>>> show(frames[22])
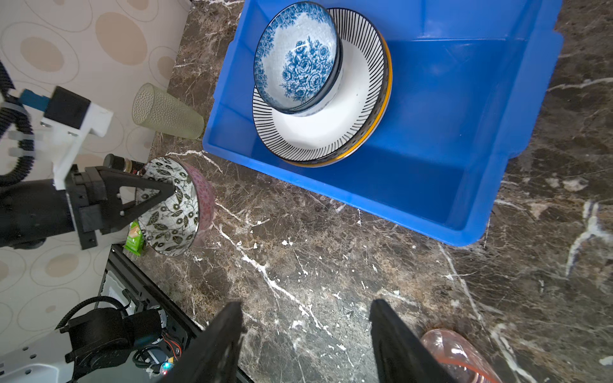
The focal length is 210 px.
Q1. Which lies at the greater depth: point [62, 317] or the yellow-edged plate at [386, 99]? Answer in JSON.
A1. {"answer": "point [62, 317]"}

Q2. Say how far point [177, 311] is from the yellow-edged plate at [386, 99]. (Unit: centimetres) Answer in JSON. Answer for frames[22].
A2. {"answer_cm": 54.6}

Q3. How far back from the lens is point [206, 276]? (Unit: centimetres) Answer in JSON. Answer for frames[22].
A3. {"answer_cm": 43.7}

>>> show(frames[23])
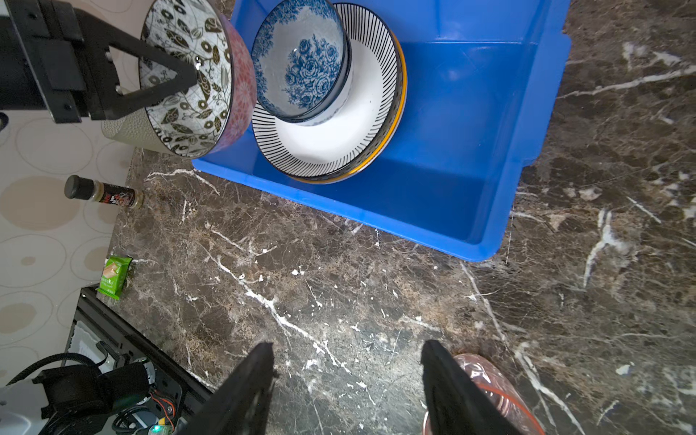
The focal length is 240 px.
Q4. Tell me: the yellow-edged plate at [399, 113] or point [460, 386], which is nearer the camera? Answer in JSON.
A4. {"answer": "point [460, 386]"}

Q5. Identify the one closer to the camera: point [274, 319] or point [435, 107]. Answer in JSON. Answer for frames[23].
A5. {"answer": "point [435, 107]"}

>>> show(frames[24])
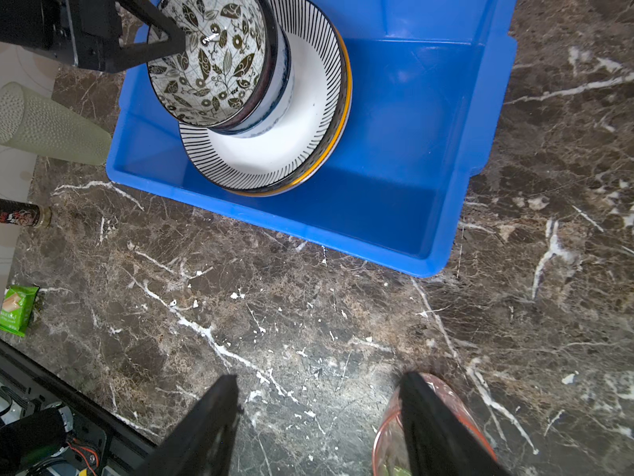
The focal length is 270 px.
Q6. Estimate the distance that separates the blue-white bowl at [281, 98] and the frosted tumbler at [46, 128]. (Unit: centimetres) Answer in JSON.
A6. {"answer_cm": 35.0}

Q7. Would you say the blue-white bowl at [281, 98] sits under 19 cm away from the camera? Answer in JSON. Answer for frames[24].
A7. {"answer": false}

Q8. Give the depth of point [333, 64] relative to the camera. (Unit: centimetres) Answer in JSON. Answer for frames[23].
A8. {"answer_cm": 28.2}

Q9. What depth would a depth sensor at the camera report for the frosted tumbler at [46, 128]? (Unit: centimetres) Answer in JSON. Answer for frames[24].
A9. {"answer_cm": 36.2}

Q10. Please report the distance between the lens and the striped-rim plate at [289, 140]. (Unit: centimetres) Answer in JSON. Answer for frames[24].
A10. {"answer_cm": 30.1}

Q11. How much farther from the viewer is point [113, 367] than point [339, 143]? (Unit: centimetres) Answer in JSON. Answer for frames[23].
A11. {"answer_cm": 17.5}

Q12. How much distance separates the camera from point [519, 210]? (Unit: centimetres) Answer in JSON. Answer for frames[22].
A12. {"answer_cm": 22.8}

